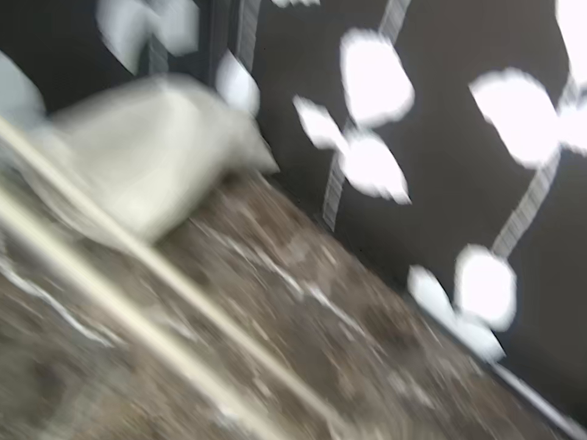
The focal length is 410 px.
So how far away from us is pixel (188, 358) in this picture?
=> 39.7 cm
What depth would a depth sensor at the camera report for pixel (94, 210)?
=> 49.9 cm
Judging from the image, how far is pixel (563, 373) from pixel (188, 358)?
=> 40.6 cm
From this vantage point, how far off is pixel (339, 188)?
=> 59.9 cm
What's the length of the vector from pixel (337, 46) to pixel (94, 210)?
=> 33.2 cm
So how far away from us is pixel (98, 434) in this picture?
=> 35.1 cm
